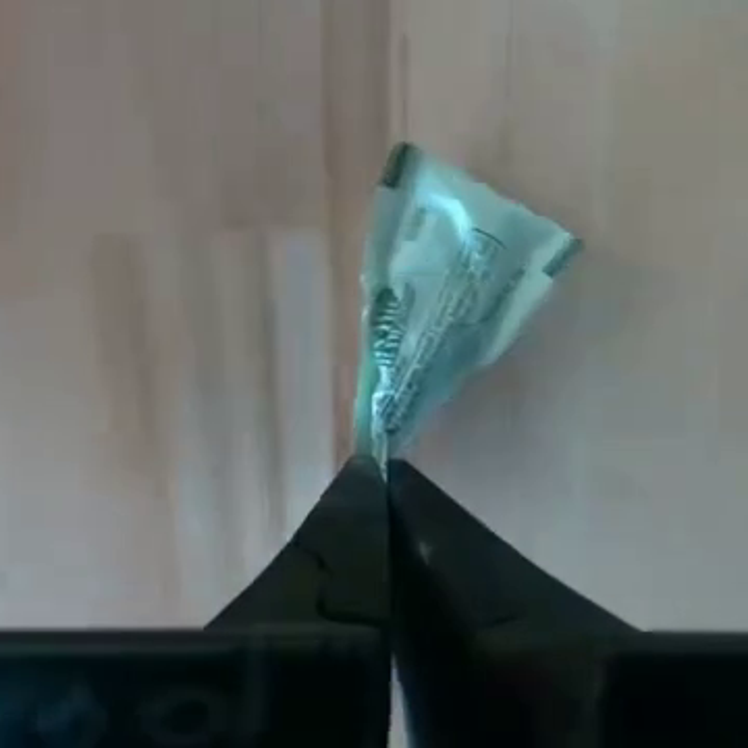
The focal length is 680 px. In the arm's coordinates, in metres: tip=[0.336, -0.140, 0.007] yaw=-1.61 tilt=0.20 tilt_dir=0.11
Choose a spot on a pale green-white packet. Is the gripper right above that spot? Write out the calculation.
Pale green-white packet: pixel (456, 331)
Spot straight below the gripper: (385, 486)
Gap right in the image ≈ 0.010 m
Gap up in the image ≈ 0.026 m
Image right, in the arm's axes = (cos(yaw), sin(yaw)) = (cos(-1.61), sin(-1.61)) = (-0.039, -0.999)
Image up, in the arm's axes = (-sin(yaw), cos(yaw)) = (0.999, -0.039)
Move = gap right × image right + gap up × image up = 0.010 × (-0.039, -0.999) + 0.026 × (0.999, -0.039) = (0.026, -0.011) m
New position = tip + move = (0.336, -0.140) + (0.026, -0.011) = (0.362, -0.151) m
Length of the move = √(0.026² + (-0.011)²) = 0.028 m
Lined up (within 0.02 m)? 0.028 ≥ 0.02, so no
